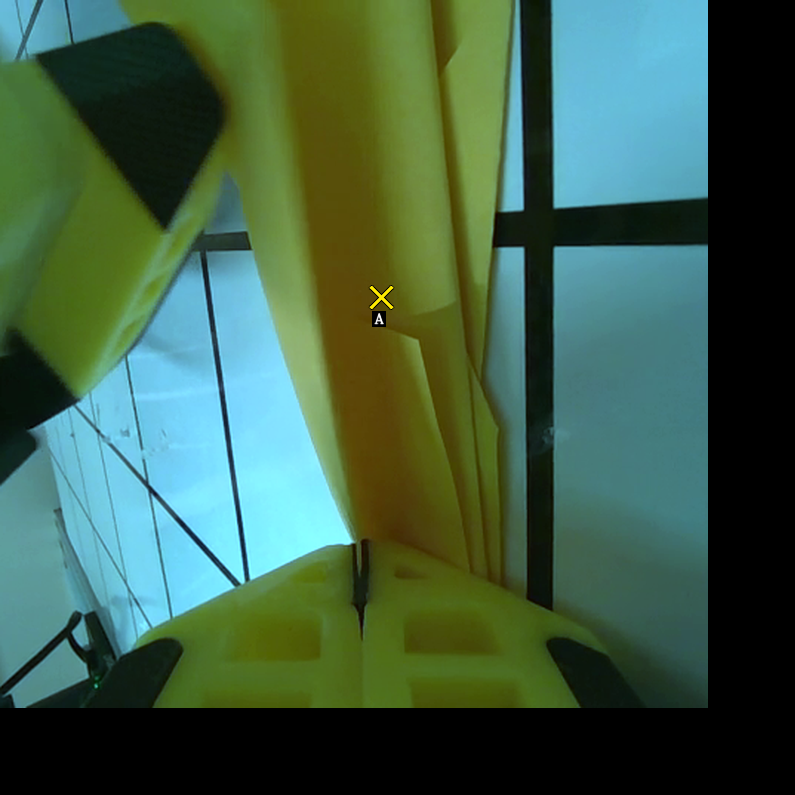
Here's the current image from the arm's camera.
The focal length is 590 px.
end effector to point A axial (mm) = 8
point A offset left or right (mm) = right by 2
